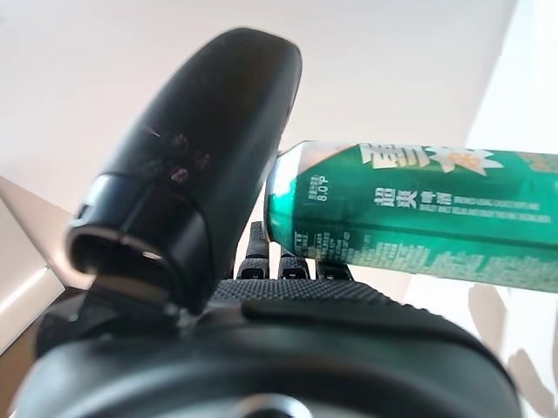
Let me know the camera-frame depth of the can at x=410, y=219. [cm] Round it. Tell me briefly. About 11 centimeters from the camera.
